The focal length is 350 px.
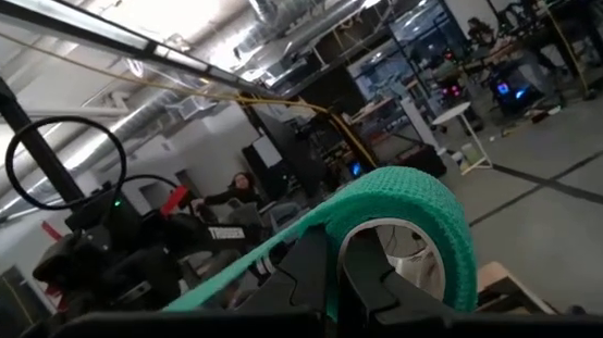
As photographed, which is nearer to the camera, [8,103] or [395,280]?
[395,280]

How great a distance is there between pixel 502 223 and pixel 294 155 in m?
1.997

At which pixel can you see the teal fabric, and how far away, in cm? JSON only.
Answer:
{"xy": [400, 221], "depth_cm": 9.6}

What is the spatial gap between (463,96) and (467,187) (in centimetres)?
193.0

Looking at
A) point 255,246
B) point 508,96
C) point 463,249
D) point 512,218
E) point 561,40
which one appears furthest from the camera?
point 508,96

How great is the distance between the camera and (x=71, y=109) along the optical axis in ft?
12.598

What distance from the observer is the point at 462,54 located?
4.796 m

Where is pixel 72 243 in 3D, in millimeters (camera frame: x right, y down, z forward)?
(-230, 75, 344)

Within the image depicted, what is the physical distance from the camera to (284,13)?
438.3 cm

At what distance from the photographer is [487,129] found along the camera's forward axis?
14.604ft

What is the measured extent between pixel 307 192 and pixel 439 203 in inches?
42.08

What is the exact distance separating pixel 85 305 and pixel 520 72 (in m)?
4.903

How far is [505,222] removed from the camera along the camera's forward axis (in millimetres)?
2505

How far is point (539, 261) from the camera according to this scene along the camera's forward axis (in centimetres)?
197.6

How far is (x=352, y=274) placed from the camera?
7.3cm

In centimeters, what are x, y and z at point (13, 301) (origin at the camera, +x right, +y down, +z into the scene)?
(-367.5, 169.3, 432.7)

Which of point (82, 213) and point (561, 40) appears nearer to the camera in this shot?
point (82, 213)

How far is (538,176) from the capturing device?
9.153 ft
